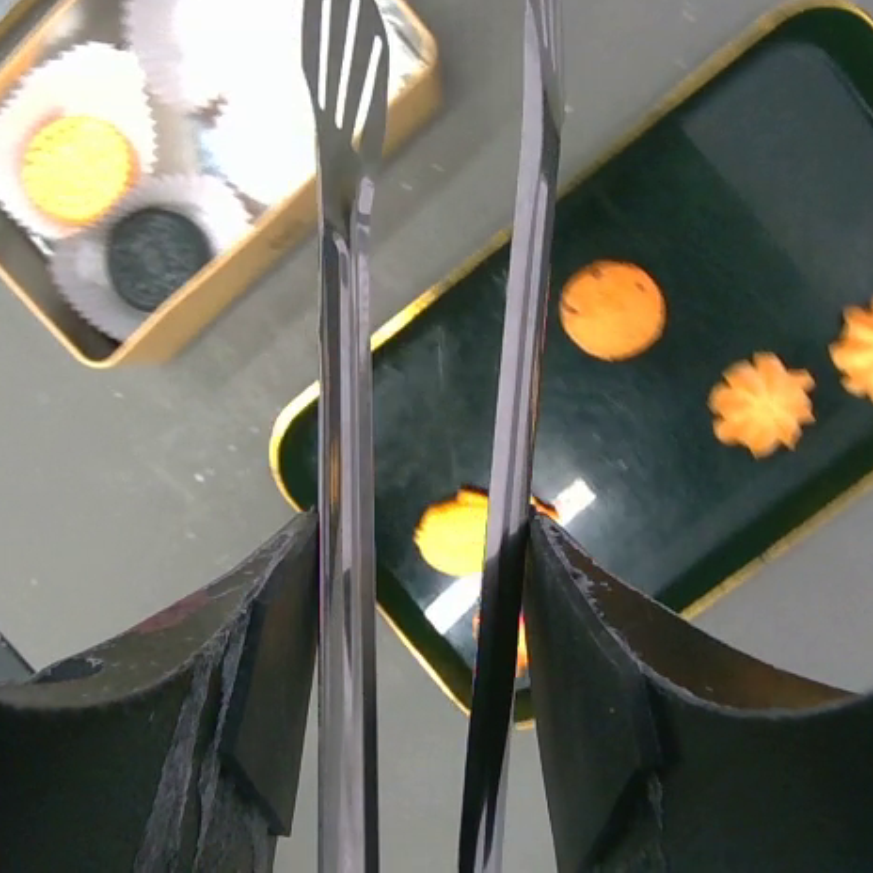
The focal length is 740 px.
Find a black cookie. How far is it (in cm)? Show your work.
Pixel: (160, 247)
Endpoints: (113, 286), (189, 218)
Size in pixels = √((189 − 113)² + (286 − 218)²) = 102 px
True size ≈ 4.6 cm
Distance from the camera = focal length × true size / size in pixels = 740 × 4.6 / 102 = 33.4 cm
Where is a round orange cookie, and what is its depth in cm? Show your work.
Pixel: (612, 303)
Endpoints: (576, 274), (648, 346)
Size in pixels = √((648 − 576)² + (346 − 274)²) = 102 px
True size ≈ 4.6 cm
Distance from the camera = focal length × true size / size in pixels = 740 × 4.6 / 102 = 33.4 cm
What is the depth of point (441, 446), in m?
0.345
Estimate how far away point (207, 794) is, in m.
0.069
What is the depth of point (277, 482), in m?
0.331
